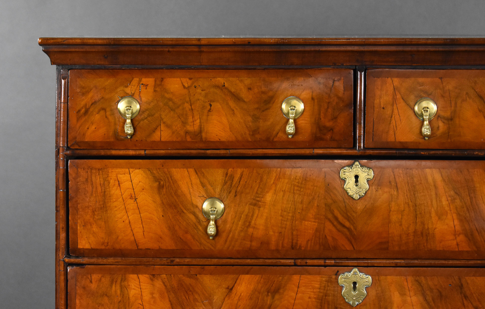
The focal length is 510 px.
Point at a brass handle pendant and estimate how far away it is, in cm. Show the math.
Pixel: (425, 114)
Edge pixels: (425, 97), (426, 139)
Size in the image = sqrt((426 - 425)^2 + (139 - 97)^2) = 42 px
Actual size ≈ 6.5 cm
Distance from the camera = focal length * actual size / size in the image = 510 * 6.5 / 42 = 78.9 cm
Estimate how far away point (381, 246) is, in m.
0.821
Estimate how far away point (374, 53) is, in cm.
79.6
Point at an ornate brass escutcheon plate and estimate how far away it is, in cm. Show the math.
Pixel: (356, 179)
Edge pixels: (356, 161), (356, 199)
Size in the image = 199 - 161 = 38 px
Actual size ≈ 6.1 cm
Distance from the camera = focal length * actual size / size in the image = 510 * 6.1 / 38 = 81.9 cm
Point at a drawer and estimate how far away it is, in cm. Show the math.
Pixel: (209, 109)
Edge pixels: (70, 109), (351, 107)
Size in the image = sqrt((351 - 70)^2 + (109 - 107)^2) = 281 px
Actual size ≈ 45.0 cm
Distance from the camera = focal length * actual size / size in the image = 510 * 45.0 / 281 = 81.7 cm
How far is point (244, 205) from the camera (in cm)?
82.2
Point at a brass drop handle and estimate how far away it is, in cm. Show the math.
Pixel: (128, 113)
Edge pixels: (128, 96), (129, 138)
Size in the image = sqrt((129 - 128)^2 + (138 - 96)^2) = 42 px
Actual size ≈ 6.5 cm
Distance from the camera = focal length * actual size / size in the image = 510 * 6.5 / 42 = 78.9 cm
